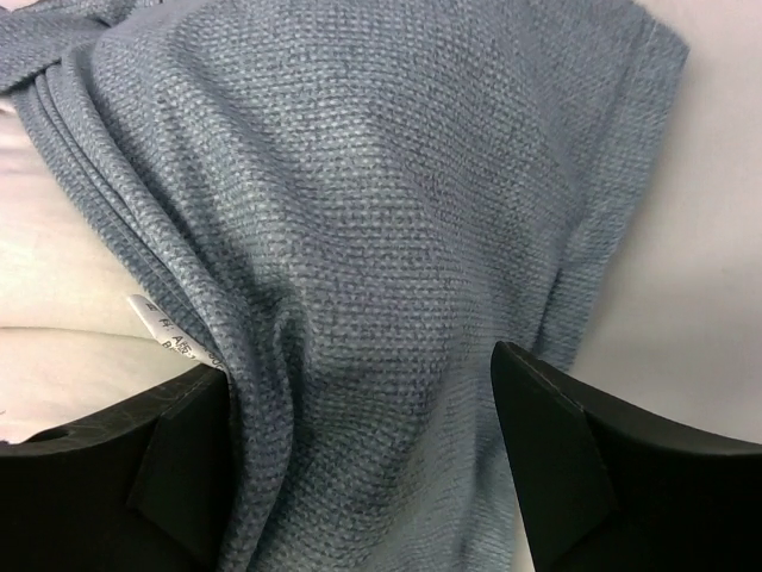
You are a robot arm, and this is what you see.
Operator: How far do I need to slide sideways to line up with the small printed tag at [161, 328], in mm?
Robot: Left: 55 mm.
